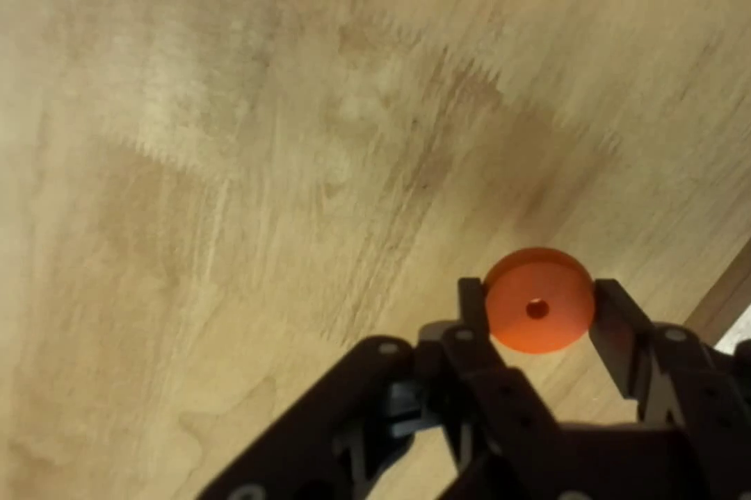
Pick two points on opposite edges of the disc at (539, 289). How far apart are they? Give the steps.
Real size ~ 3.5 cm
Endpoints: (537, 247), (543, 353)
Size in pixels = sqrt((543 - 537)**2 + (353 - 247)**2) = 106 px
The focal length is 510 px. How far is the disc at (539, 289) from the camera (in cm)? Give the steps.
Depth = focal length * real size / size in pixels = 510 * 3.5 / 106 = 16.8 cm
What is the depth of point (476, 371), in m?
0.104
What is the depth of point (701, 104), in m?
0.171
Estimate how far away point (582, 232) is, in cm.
19.7
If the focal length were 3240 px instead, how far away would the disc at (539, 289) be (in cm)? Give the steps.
Depth = focal length * real size / size in pixels = 3240 * 3.5 / 106 = 107.0 cm
